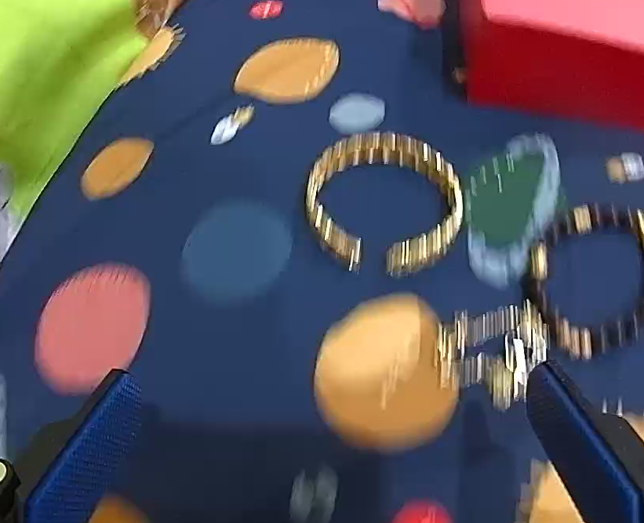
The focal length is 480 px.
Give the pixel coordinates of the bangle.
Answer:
[383, 210]

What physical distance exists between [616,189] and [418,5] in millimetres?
160

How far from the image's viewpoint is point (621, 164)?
188mm

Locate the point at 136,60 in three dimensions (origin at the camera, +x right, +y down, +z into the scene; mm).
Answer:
(-108, -115, 248)

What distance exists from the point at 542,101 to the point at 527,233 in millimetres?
71

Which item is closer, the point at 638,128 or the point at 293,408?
the point at 293,408

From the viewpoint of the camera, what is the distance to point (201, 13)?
0.269 meters

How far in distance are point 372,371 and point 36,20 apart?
8.54 inches

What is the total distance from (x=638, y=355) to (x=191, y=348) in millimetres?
160

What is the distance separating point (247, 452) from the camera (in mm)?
141

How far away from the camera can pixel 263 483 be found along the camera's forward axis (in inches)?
5.34

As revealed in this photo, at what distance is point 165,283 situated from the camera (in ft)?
0.564

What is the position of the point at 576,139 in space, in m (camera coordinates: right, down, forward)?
(0.118, -0.055, 0.196)

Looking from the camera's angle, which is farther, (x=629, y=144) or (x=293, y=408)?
(x=629, y=144)

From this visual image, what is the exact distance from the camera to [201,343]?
6.29 inches

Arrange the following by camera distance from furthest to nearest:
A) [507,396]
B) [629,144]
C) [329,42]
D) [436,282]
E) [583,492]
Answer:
[329,42]
[629,144]
[436,282]
[507,396]
[583,492]

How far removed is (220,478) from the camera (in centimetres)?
13.7

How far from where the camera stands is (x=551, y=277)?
0.165m
